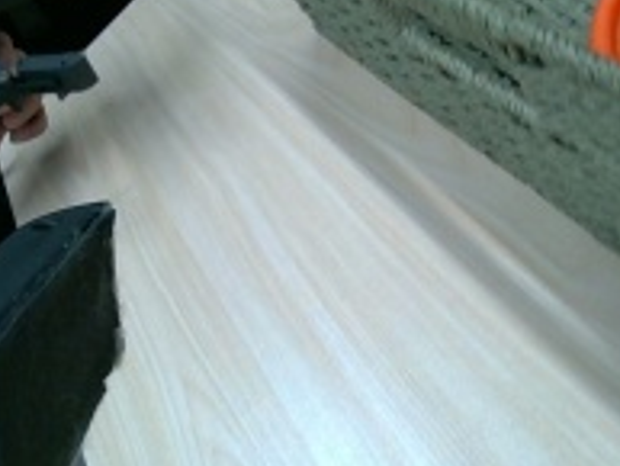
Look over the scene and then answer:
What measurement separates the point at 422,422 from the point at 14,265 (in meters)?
0.216

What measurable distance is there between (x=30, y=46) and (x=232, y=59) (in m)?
0.147

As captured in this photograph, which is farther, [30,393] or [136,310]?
[136,310]

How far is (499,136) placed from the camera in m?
0.267

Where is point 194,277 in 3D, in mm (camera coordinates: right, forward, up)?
(-63, 382, -24)

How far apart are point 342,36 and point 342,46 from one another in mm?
20

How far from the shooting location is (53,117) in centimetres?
57.5

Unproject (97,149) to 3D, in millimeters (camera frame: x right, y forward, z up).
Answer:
(-156, 509, 62)

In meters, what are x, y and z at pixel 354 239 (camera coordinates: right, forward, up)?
(0.021, 0.331, -0.003)

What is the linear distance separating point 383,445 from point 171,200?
0.704 ft

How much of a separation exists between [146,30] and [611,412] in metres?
0.456

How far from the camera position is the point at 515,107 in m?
0.226

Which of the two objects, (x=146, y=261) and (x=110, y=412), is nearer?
(x=110, y=412)

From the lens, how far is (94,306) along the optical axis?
9.0 centimetres

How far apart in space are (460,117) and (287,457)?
159 millimetres

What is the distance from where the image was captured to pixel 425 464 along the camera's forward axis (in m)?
0.263

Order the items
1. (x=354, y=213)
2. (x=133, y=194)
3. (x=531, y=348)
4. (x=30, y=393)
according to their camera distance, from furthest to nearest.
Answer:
(x=133, y=194), (x=354, y=213), (x=531, y=348), (x=30, y=393)

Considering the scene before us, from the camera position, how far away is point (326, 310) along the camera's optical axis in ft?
1.055

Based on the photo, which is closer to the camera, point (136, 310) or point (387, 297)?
point (387, 297)

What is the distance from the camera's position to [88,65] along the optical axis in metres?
0.398

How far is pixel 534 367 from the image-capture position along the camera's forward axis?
255 mm

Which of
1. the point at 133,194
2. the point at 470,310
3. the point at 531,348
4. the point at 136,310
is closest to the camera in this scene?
the point at 531,348

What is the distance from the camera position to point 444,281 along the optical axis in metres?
0.293
